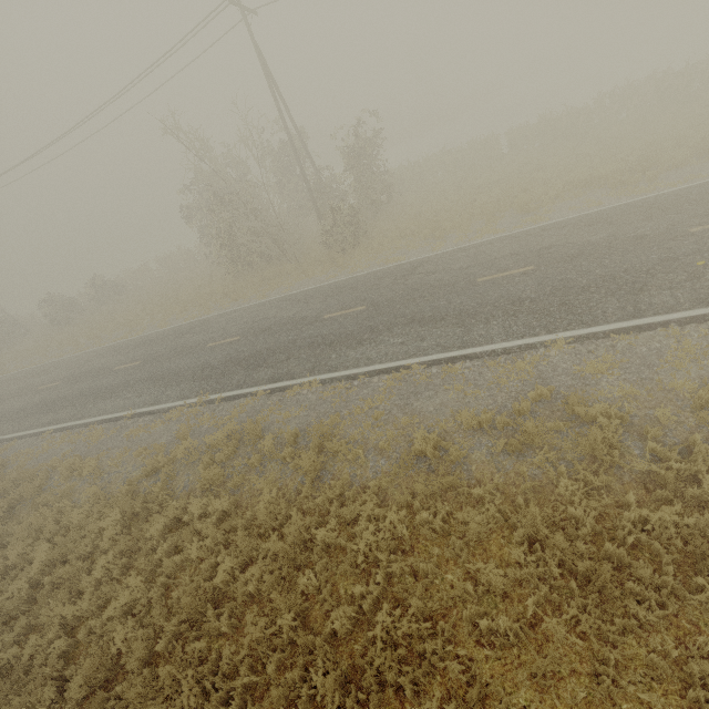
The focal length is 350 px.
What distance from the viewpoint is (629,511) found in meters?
5.71

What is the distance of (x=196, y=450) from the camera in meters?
10.2

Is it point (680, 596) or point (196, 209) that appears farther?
point (196, 209)

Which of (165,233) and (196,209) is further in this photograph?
(165,233)

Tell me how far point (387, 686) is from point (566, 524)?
12.2ft

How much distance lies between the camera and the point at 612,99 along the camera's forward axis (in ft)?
76.1

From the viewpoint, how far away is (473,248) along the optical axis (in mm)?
14422

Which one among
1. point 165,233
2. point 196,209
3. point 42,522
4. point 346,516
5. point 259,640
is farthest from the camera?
point 165,233

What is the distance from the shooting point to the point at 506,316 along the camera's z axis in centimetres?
1014

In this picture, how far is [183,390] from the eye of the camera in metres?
13.6

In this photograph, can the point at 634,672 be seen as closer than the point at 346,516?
Yes

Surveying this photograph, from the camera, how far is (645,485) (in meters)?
5.89

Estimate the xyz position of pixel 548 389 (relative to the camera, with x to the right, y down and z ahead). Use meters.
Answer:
(4.22, 0.76, 7.70)

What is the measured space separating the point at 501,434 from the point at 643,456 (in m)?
2.32

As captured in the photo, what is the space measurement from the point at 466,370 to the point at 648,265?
5.81 meters

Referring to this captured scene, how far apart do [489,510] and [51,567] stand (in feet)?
35.7

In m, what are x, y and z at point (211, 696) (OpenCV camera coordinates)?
(-2.16, 5.15, 5.34)

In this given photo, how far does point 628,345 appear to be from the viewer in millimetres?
8094

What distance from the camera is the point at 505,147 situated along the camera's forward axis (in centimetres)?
2841

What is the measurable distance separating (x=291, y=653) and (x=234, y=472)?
419 centimetres

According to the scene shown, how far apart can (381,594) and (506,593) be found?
2001mm

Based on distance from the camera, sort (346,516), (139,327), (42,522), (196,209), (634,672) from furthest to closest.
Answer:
(196,209) > (139,327) > (42,522) > (346,516) > (634,672)
